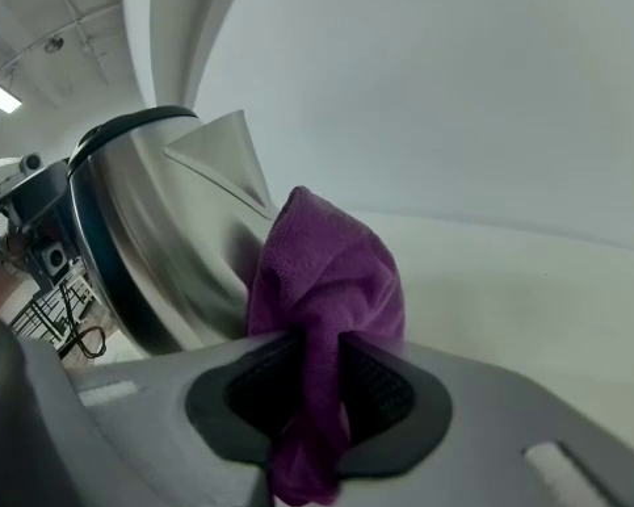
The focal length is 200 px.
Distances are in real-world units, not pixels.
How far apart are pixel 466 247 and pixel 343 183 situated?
0.958 feet

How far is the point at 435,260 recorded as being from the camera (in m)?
0.24

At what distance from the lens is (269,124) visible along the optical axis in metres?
0.48

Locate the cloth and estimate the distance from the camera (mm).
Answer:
(323, 284), 103 mm

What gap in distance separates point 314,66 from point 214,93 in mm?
558

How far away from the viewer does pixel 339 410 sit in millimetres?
98

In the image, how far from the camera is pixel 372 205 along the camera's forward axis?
41.0 cm

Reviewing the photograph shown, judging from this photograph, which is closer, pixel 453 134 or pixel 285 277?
pixel 285 277

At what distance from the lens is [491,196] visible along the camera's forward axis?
0.730ft

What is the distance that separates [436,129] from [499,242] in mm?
184

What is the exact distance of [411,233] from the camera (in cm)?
31.1

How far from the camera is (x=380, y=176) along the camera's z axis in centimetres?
35.3

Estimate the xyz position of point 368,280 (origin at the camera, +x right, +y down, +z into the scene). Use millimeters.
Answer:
(28, 15, 107)

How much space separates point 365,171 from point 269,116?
1.058ft

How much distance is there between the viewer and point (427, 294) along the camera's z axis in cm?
21.3

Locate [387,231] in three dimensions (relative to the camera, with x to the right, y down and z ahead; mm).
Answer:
(128, -38, 342)

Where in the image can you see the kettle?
[158, 244]

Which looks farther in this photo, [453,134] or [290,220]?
[453,134]
